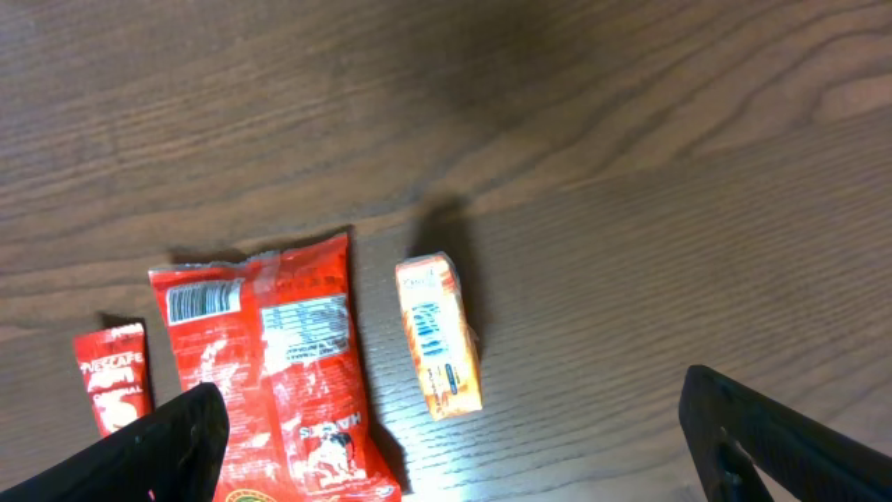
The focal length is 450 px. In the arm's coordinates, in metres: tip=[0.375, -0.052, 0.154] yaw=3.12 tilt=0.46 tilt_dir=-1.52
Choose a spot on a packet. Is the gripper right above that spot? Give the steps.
Packet: at (435, 325)
Where the gripper would land: (451, 332)
Error right in the image ≈ -0.008 m
Error up in the image ≈ 0.004 m
Image right, in the arm's axes = (cos(yaw), sin(yaw)) = (cos(3.12), sin(3.12)) = (-1.000, 0.022)
Image up, in the arm's axes = (-sin(yaw), cos(yaw)) = (-0.022, -1.000)
Move = error right × image right + error up × image up = -0.008 × (-1.000, 0.022) + 0.004 × (-0.022, -1.000) = (0.008, -0.004) m
Target = tip + move = (0.375, -0.052) + (0.008, -0.004) = (0.383, -0.056) m
Length of the move = √(0.008² + (-0.004)²) = 0.009 m
Lined up (within 0.02 m)? 0.009 < 0.02, so yes
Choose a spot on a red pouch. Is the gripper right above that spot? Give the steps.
Red pouch: at (109, 350)
Where the gripper would land: (451, 332)
Error right in the image ≈ -0.199 m
Error up in the image ≈ -0.020 m
Image right, in the arm's axes = (cos(yaw), sin(yaw)) = (cos(3.12), sin(3.12)) = (-1.000, 0.022)
Image up, in the arm's axes = (-sin(yaw), cos(yaw)) = (-0.022, -1.000)
Move = error right × image right + error up × image up = -0.199 × (-1.000, 0.022) + (-0.020) × (-0.022, -1.000) = (0.199, 0.016) m
Target = tip + move = (0.375, -0.052) + (0.199, 0.016) = (0.574, -0.036) m
Length of the move = √(0.199² + 0.016²) = 0.200 m
Lined up (within 0.02 m)? 0.200 ≥ 0.02, so no
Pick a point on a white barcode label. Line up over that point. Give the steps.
White barcode label: at (200, 300)
Where the gripper would land: (451, 332)
Error right in the image ≈ -0.132 m
Error up in the image ≈ 0.012 m
Image right, in the arm's axes = (cos(yaw), sin(yaw)) = (cos(3.12), sin(3.12)) = (-1.000, 0.022)
Image up, in the arm's axes = (-sin(yaw), cos(yaw)) = (-0.022, -1.000)
Move = error right × image right + error up × image up = -0.132 × (-1.000, 0.022) + 0.012 × (-0.022, -1.000) = (0.132, -0.015) m
Target = tip + move = (0.375, -0.052) + (0.132, -0.015) = (0.507, -0.067) m
Length of the move = √(0.132² + (-0.015)²) = 0.133 m
Lined up before moving (within 0.02 m)? 0.133 ≥ 0.02, so no
